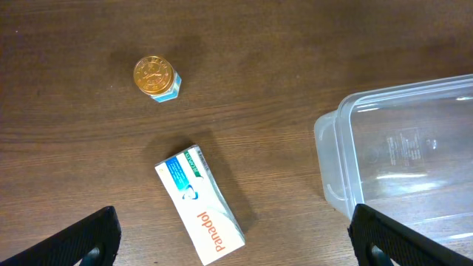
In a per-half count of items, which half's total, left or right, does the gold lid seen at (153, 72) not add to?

Right

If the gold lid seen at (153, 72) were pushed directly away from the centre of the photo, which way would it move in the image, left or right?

Left

